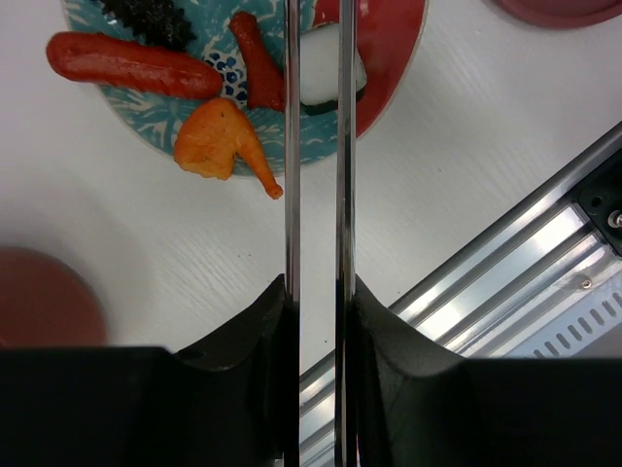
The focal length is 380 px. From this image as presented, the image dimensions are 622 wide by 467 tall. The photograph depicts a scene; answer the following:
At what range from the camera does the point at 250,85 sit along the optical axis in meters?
0.233

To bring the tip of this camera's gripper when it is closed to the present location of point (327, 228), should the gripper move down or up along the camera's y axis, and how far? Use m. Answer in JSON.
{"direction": "up", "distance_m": 0.024}

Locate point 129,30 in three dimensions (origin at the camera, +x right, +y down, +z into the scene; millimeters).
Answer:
(-114, -124, 230)

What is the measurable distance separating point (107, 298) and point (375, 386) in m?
0.293

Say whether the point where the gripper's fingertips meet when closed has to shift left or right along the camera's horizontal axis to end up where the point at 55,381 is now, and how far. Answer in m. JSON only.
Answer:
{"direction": "left", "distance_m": 0.024}

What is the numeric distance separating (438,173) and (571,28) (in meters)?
0.124

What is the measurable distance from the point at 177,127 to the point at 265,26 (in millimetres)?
86

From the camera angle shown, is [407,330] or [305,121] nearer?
[407,330]

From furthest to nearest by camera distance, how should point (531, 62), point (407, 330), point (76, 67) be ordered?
point (531, 62) → point (76, 67) → point (407, 330)

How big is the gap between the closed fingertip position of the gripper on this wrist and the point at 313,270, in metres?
0.146

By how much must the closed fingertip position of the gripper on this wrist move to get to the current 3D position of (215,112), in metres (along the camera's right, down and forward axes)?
(-0.061, -0.092, 0.077)

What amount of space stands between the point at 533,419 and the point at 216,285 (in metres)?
0.286

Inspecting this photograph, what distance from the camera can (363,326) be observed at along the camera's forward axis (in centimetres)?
9.4

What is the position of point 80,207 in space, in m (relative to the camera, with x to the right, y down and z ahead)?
(-0.177, -0.020, 0.282)

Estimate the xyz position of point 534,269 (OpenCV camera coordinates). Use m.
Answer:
(0.169, 0.028, 0.293)

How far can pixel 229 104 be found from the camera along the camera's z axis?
0.748 feet

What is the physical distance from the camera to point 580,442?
0.096ft

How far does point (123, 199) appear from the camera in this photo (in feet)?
0.918

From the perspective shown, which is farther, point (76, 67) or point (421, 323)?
point (421, 323)

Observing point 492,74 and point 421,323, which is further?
point 421,323

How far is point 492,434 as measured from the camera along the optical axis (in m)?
0.031

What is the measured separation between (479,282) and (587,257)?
8.3 centimetres

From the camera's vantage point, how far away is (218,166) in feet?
0.765

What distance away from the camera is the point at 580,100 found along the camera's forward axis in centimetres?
25.9

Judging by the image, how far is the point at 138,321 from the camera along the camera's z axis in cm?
30.8

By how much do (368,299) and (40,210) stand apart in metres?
0.282

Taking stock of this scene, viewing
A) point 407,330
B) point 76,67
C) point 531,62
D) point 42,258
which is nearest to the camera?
point 407,330
